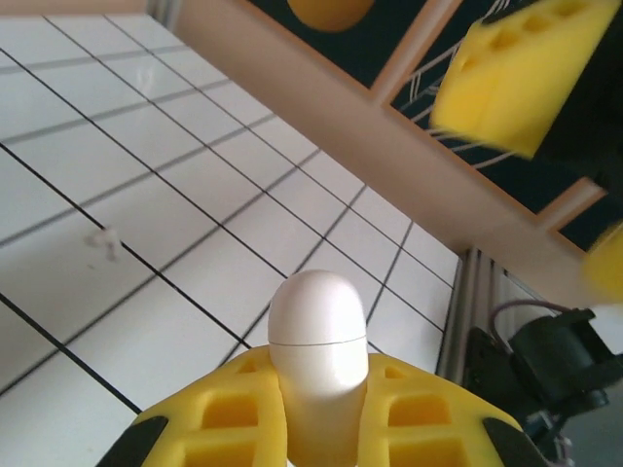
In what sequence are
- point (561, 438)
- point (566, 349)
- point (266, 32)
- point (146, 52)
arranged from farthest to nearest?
1. point (266, 32)
2. point (146, 52)
3. point (561, 438)
4. point (566, 349)

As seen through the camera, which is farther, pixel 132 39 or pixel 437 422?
pixel 132 39

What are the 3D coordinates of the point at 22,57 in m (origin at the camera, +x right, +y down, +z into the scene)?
(-0.345, -0.214, 0.459)

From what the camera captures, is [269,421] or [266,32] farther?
[266,32]

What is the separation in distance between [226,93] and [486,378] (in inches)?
22.03

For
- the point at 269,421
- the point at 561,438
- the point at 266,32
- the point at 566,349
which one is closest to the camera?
the point at 269,421

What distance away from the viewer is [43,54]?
1.573ft

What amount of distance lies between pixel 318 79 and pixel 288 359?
67.0 centimetres

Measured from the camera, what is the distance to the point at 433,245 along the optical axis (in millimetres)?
636

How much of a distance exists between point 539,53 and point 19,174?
0.42m

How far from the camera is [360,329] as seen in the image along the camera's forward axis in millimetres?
81

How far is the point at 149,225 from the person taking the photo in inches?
15.34

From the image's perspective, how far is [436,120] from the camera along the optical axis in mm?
127

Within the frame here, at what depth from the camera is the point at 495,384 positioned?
41.9 centimetres

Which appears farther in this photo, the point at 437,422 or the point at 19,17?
the point at 19,17

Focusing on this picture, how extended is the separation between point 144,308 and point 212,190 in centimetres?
18.4

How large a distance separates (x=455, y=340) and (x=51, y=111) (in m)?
0.56

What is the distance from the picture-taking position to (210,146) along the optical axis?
524 mm

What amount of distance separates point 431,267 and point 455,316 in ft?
0.29

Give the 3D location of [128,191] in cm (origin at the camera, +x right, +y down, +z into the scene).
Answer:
(-19.1, -4.7, 40.5)

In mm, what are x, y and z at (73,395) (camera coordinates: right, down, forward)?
(-164, 111, 265)

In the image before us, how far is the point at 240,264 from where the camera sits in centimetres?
41.4

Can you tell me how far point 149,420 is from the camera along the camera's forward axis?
63 mm
